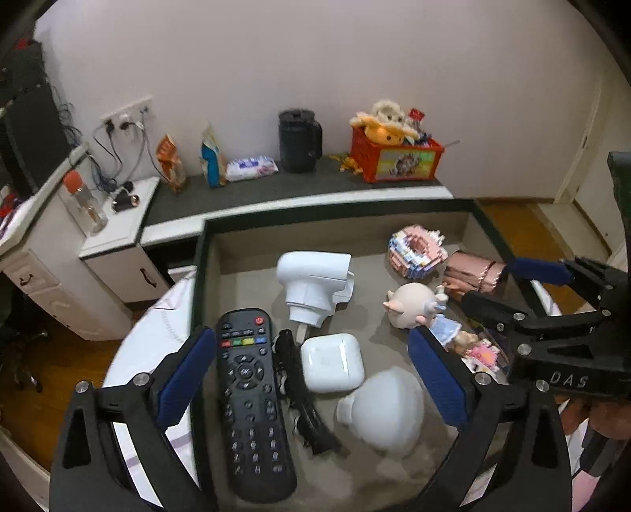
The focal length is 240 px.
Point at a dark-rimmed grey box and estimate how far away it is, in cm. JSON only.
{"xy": [252, 229], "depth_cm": 20.7}
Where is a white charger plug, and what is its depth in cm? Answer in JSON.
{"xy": [312, 280], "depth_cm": 16.5}
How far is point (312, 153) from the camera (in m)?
0.813
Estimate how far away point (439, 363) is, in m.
0.078
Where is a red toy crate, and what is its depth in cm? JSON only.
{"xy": [394, 158], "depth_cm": 78.9}
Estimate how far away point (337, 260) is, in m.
0.164
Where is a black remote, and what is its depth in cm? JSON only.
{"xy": [252, 398], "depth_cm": 14.1}
